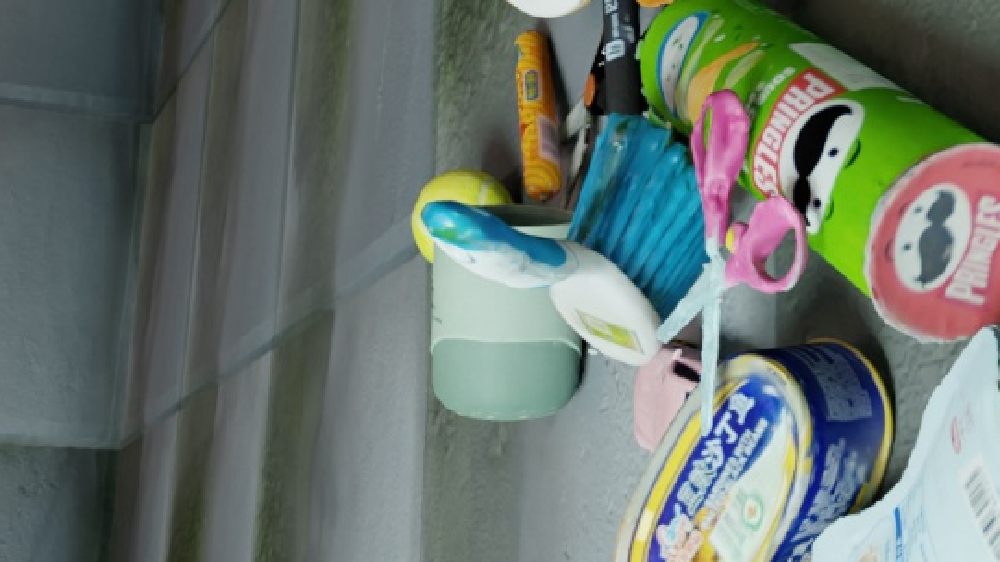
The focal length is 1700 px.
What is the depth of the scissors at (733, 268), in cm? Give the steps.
Opposite edges: (750, 117), (700, 420)
True size across the view ≈ 11.5 cm
Size in the image = √((750 − 700)² + (420 − 117)²) = 307 px
Depth = focal length × true size ÷ size in the image = 1700 × 11.5 ÷ 307 = 63.7 cm
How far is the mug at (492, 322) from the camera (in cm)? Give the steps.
Opposite edges: (506, 205), (506, 422)
True size across the view ≈ 12.0 cm
Size in the image = 422 − 205 = 217 px
Depth = focal length × true size ÷ size in the image = 1700 × 12.0 ÷ 217 = 94.0 cm
